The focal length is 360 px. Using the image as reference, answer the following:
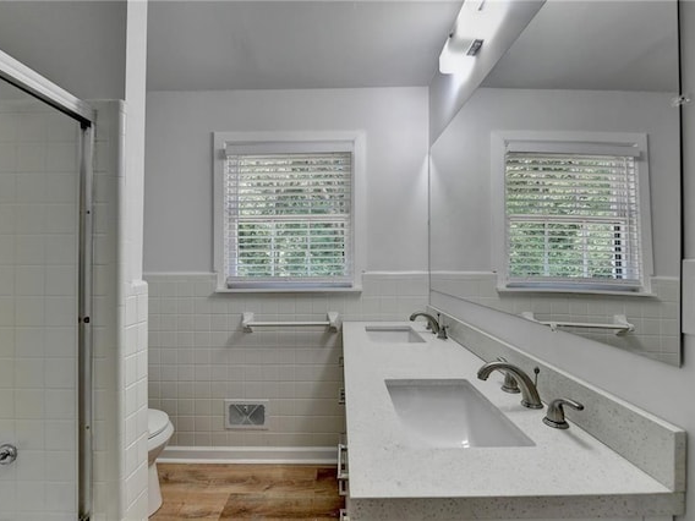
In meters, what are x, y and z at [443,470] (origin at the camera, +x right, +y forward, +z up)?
(0.18, 0.70, -0.41)

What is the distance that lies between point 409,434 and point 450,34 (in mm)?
1800

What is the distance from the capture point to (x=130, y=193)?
4.04ft

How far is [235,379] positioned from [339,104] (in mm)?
1925

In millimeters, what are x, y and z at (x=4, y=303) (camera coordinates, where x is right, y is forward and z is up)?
(-1205, 1212, -153)

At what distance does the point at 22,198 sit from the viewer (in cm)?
121

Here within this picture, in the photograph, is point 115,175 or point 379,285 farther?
point 379,285

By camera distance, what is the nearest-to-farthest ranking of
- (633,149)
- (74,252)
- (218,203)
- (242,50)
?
(633,149)
(74,252)
(242,50)
(218,203)

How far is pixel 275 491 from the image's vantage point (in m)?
1.99

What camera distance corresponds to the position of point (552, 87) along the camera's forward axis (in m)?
1.08

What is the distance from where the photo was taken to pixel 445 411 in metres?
1.19

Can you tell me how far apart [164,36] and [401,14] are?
47.6 inches

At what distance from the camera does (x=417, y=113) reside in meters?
2.38

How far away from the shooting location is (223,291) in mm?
2302

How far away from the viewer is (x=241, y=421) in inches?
90.4

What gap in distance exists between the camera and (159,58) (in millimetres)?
1993

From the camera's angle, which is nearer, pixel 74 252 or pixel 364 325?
pixel 74 252

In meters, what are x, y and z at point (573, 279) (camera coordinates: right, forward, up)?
(0.62, 1.02, -0.05)

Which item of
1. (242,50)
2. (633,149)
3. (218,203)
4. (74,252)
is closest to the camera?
(633,149)

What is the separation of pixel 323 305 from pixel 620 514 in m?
1.80

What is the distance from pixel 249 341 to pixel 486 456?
1824 millimetres

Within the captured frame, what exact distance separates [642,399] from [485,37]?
146 centimetres

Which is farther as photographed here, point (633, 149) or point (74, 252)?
point (74, 252)
